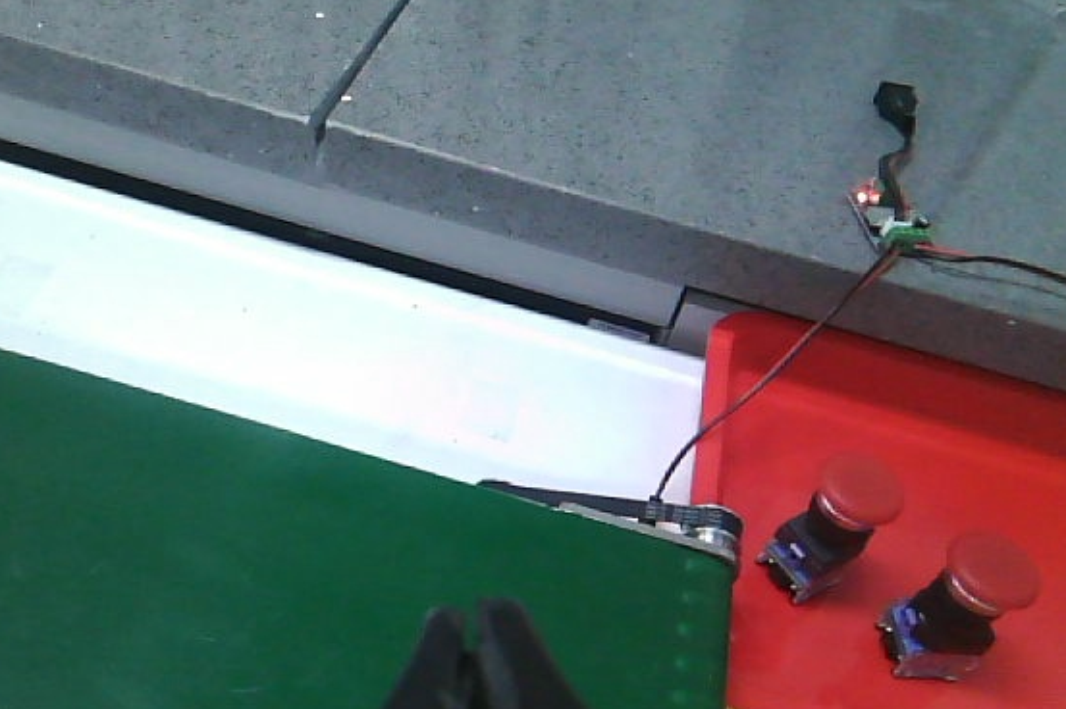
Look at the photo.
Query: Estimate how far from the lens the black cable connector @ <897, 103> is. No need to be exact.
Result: about 60 centimetres
